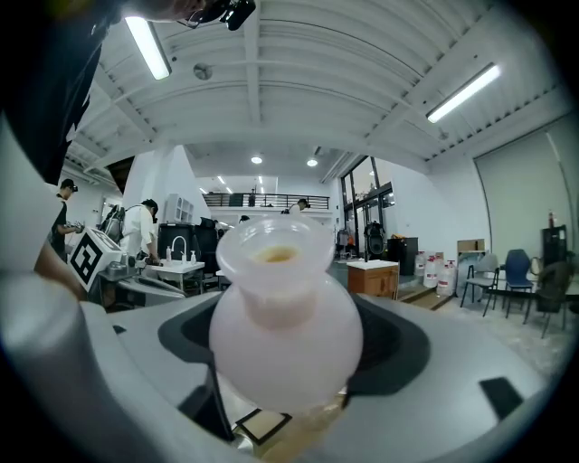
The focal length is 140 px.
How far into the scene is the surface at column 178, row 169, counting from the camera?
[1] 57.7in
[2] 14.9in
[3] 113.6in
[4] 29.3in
[3] 113.6in
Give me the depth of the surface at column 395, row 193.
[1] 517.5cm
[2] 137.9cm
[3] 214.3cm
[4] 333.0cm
[4] 333.0cm
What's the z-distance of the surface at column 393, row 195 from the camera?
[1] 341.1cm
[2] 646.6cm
[1] 341.1cm
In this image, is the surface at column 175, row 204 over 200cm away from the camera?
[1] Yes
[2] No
[1] Yes
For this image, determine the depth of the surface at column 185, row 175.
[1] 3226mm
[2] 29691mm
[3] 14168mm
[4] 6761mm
[1] 3226mm
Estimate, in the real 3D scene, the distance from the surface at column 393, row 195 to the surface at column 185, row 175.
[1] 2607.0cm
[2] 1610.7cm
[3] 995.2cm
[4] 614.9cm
[4] 614.9cm
